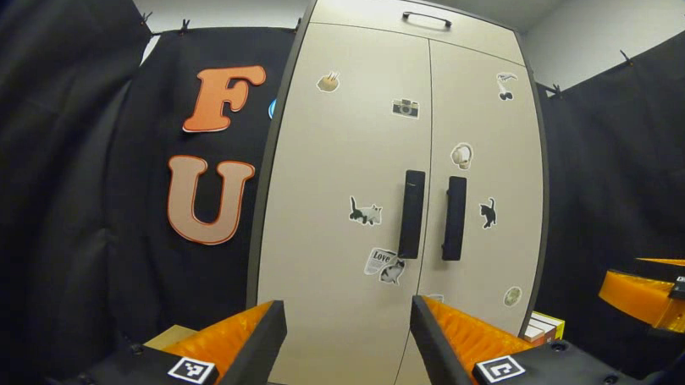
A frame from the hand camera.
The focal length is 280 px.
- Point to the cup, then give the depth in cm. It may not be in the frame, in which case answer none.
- none
- In the actual world, the surface at [307, 378] is how far from the tall cream-white two-door shoe cabinet at [400, 209]? It may not be in the frame, in which case answer none.
- 40.3 cm
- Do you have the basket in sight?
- no
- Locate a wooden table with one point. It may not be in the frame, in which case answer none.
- none
